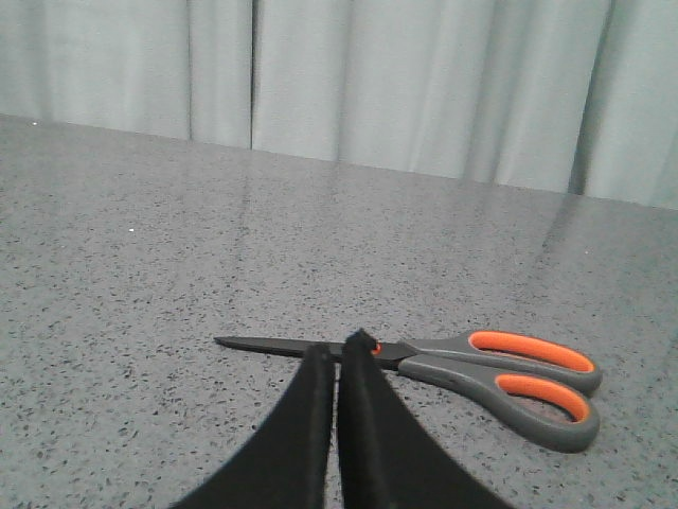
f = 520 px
Q1. Less than 100 centimeters between the lens and the spot at pixel (45, 31)? (yes/no)
A1. yes

Q2. Estimate how far from the lens the spot at pixel (584, 319) is.
A2. 35.6 centimeters

Q3. How far is the spot at pixel (643, 30) beyond the spot at pixel (78, 411) as seen from the camera?
A3. 37.5 centimeters

Q4. Need the farther of the spot at pixel (601, 431) and the spot at pixel (283, 257) from the camera.
A4. the spot at pixel (283, 257)

Q5. Range to the spot at pixel (298, 228)?
A5. 43.4 centimeters

Q6. Let me check the distance from the spot at pixel (298, 228) to the spot at pixel (584, 319).
A6. 22.3 centimeters

